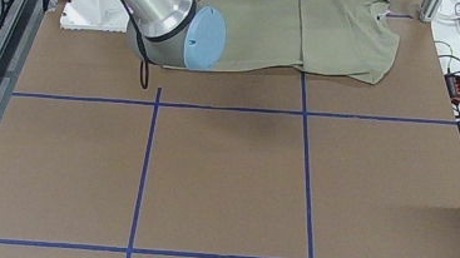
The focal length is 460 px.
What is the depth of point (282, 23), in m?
1.442
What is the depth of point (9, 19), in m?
2.462
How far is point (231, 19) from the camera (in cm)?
144.5
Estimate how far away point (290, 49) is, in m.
1.366
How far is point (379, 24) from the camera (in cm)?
142.9
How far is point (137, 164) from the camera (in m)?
1.149
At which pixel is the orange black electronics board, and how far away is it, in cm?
(458, 87), 137.4 cm
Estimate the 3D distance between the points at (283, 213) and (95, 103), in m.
0.581
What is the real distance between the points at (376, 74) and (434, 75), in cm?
16.8
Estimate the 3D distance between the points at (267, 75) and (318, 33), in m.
0.240
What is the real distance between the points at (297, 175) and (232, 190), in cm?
16.5
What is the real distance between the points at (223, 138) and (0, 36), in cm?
175.6
